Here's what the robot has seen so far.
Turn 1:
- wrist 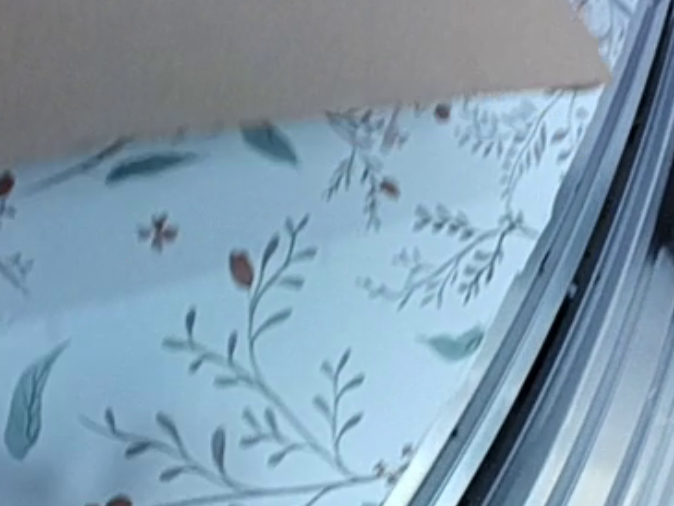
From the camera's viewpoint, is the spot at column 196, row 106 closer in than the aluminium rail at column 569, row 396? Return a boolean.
True
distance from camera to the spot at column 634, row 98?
32.5 centimetres.
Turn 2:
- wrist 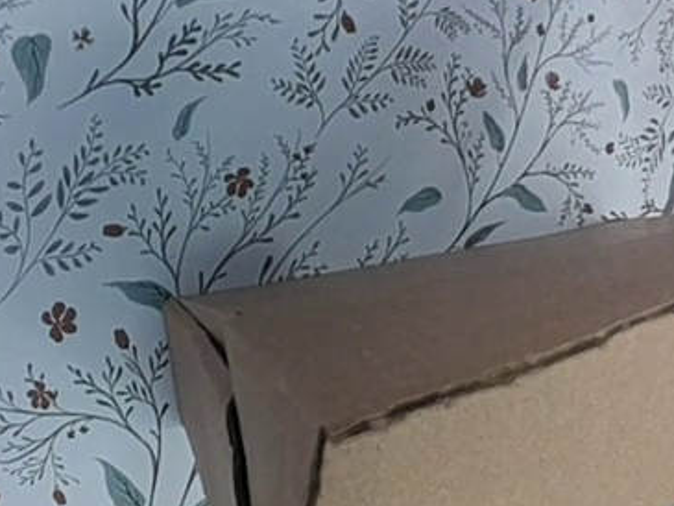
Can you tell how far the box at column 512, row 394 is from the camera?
11.3 centimetres.
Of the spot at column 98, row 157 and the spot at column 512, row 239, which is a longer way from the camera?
The spot at column 512, row 239.
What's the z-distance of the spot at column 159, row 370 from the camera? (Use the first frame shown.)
15.8 centimetres.
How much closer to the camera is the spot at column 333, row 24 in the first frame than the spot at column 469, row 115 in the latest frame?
21.1 centimetres.
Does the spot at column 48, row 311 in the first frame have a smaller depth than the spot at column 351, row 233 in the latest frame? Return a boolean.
True
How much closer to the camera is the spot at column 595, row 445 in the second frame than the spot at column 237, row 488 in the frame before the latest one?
3.4 centimetres.
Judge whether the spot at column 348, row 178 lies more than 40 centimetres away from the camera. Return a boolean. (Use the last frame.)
False
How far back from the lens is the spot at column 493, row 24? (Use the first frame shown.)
14.8 centimetres.
